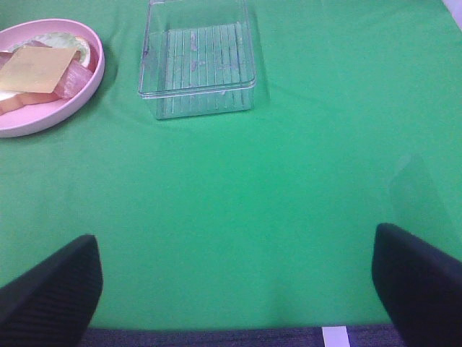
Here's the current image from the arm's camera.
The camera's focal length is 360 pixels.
The gap from the gripper tips to the plate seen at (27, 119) is around 0.42m.
